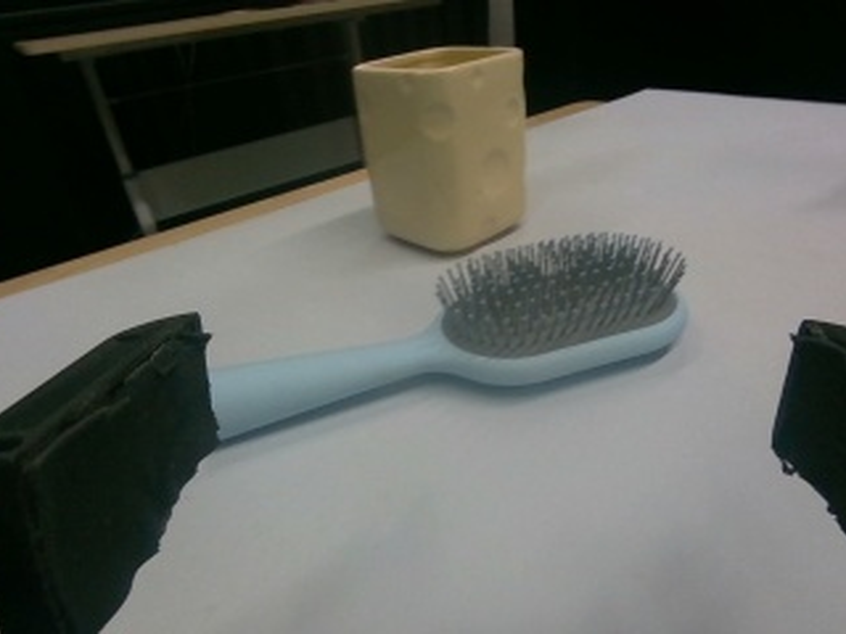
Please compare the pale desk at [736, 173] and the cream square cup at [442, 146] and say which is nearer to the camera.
the cream square cup
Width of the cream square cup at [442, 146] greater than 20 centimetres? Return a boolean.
false
